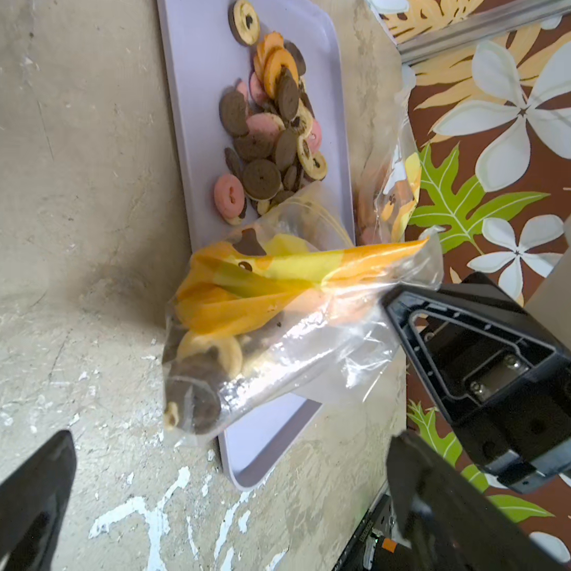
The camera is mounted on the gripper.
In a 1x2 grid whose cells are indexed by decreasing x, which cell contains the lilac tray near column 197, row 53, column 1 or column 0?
column 1
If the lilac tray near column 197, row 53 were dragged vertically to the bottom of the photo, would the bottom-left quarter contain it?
yes
